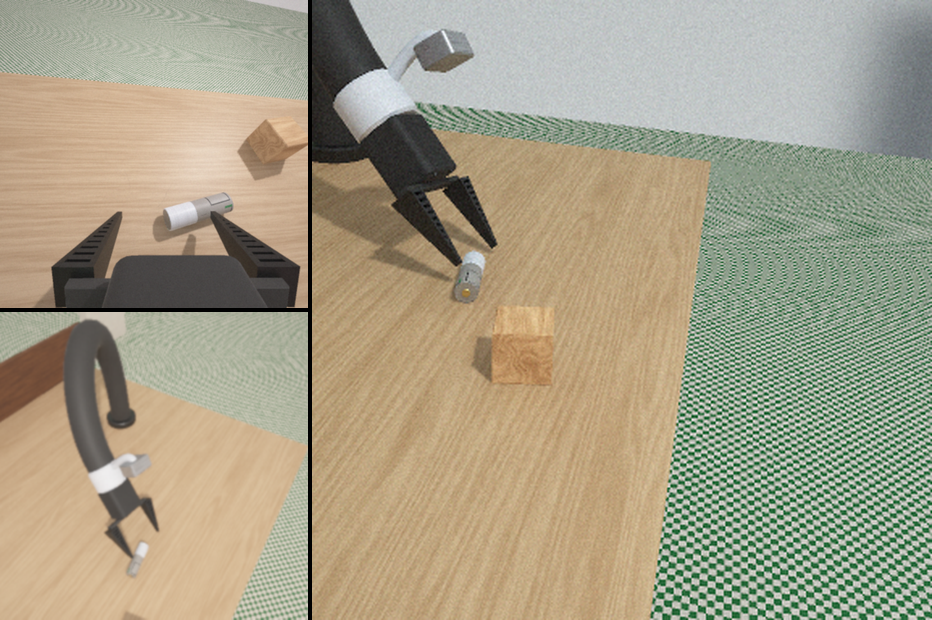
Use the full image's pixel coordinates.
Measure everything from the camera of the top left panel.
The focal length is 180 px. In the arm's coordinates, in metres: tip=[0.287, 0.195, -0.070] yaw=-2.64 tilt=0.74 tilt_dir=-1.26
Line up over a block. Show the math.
Block: pixel (278, 139)
Spot straight below the gripper: (162, 218)
Gap right in the image ~ 0.136 m
Gap up in the image ~ 0.088 m
Image right, in the arm's axes = (cos(yaw), sin(yaw)) = (cos(-2.64), sin(-2.64)) = (-0.877, -0.481)
Image up, in the arm's axes = (-sin(yaw), cos(yaw)) = (0.481, -0.877)
Move = gap right * image right + gap up * image up = 0.136 * (-0.877, -0.481) + 0.088 * (0.481, -0.877) = (-0.077, -0.143) m
New position = tip + move = (0.287, 0.195) + (-0.077, -0.143) = (0.210, 0.052) m
Distance to move = sqrt((-0.077)**2 + (-0.143)**2) = 0.162 m
Lined up to begin with (within 0.02 m)? 0.162 >= 0.02, so no
